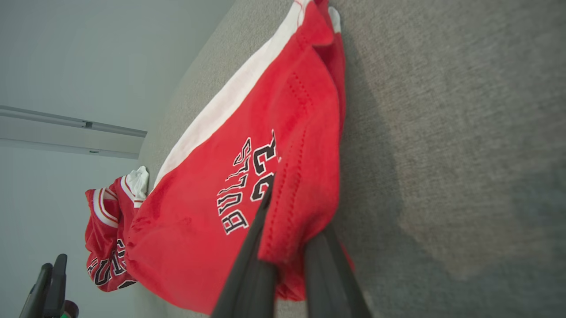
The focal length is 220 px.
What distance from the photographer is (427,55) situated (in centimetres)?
8.1

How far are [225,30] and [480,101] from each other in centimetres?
23.4

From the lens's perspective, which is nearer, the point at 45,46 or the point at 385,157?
the point at 385,157

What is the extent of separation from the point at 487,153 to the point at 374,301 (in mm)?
72

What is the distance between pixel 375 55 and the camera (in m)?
0.10

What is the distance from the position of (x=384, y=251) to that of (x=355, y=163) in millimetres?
38

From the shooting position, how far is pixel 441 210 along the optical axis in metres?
0.07

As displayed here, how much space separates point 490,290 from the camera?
65 mm

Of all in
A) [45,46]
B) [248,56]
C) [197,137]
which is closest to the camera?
[248,56]

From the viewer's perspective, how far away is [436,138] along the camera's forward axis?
0.08m

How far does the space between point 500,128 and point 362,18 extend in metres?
0.07

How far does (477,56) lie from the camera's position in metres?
0.07

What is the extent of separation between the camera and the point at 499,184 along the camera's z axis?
0.07 metres

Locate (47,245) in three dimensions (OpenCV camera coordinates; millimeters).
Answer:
(-758, 285, 659)

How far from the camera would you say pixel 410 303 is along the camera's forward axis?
0.265ft

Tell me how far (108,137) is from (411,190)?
1050 mm

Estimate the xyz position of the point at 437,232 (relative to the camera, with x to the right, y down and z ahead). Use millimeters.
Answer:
(55, 27, 76)

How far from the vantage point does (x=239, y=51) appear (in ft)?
0.66

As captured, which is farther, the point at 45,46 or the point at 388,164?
the point at 45,46

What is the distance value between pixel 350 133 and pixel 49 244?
3.314 feet

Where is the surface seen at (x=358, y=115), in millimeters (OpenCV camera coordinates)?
(35, -19, 99)

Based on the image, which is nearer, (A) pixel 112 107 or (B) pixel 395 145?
(B) pixel 395 145

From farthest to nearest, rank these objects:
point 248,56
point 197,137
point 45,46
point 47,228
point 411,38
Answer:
1. point 47,228
2. point 45,46
3. point 197,137
4. point 248,56
5. point 411,38
